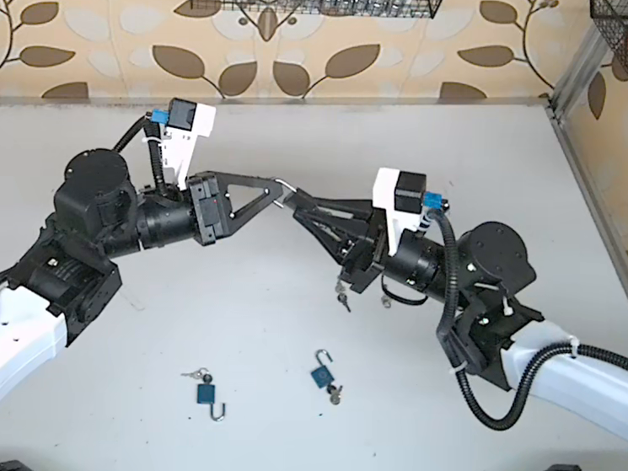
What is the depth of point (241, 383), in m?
0.88
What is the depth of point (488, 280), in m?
0.58
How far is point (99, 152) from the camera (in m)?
0.57
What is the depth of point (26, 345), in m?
0.50
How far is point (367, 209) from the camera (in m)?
0.66
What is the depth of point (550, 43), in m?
1.17
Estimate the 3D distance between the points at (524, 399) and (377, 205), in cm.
21.6
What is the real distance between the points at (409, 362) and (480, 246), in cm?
37.6
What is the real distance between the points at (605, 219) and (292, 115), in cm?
59.4
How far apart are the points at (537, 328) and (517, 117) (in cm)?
71.2
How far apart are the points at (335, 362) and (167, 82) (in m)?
0.63
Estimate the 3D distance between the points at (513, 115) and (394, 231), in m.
0.73
